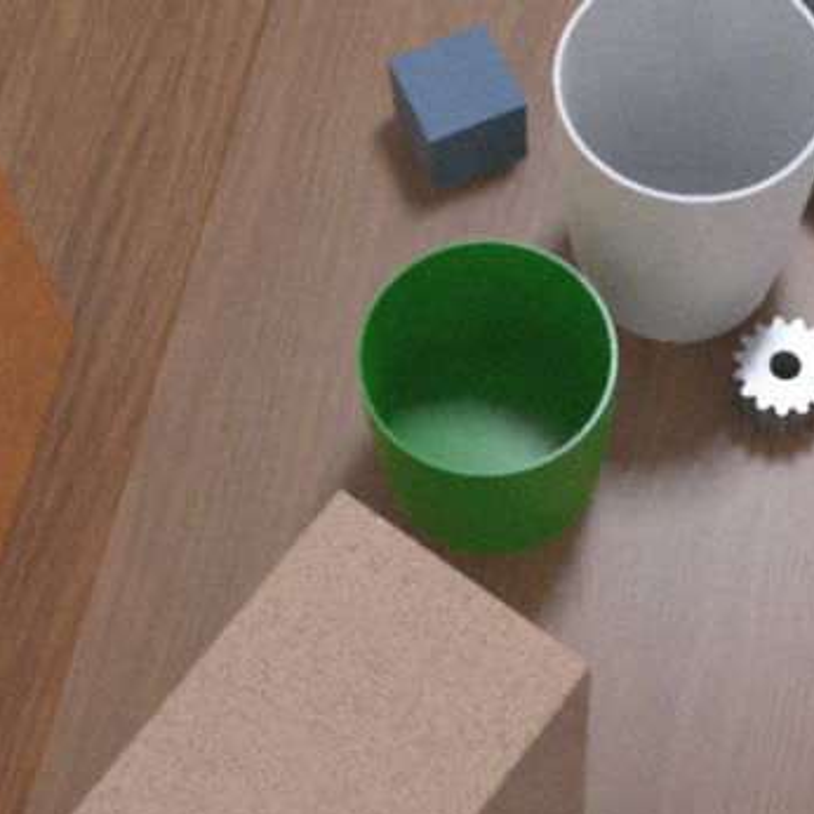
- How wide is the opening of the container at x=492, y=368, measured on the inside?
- 7.7 centimeters.
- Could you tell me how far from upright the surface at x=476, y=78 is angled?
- 90 deg.
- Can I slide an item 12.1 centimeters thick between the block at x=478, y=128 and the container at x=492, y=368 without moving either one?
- Nope.
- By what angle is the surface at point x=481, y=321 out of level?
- 87 deg.
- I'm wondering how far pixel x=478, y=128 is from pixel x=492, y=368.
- 8.3 centimeters.
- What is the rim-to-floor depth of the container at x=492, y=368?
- 7.2 centimeters.
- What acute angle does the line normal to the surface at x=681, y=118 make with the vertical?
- 84 deg.
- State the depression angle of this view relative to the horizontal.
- 66 deg.
